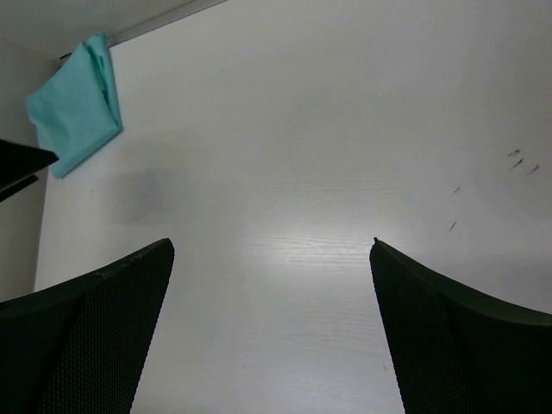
> If I'm looking through this camera, how far away is the point at [218, 85]?
The scene depth at the point at [218, 85] is 50.5 cm.
> Which is nearer in depth, the point at [479, 205] or the point at [279, 232]?
Looking at the point at [479, 205] and the point at [279, 232], what sits nearer the lens is the point at [479, 205].
> What distance separates the point at [292, 206] from the point at [201, 153]?
The point at [201, 153] lies at a distance from the point at [292, 206] of about 17.6 cm.
> How far does the camera sit from the point at [292, 206]?
The camera sees the point at [292, 206] at a depth of 42.0 cm.
> Hey, which is nearer the camera, the point at [317, 69] or the point at [201, 153]?
Of the point at [317, 69] and the point at [201, 153], the one in front from the camera's view is the point at [317, 69].
> What's the depth of the point at [278, 301] in this frame?
By my estimate, the point at [278, 301] is 41.2 cm from the camera.
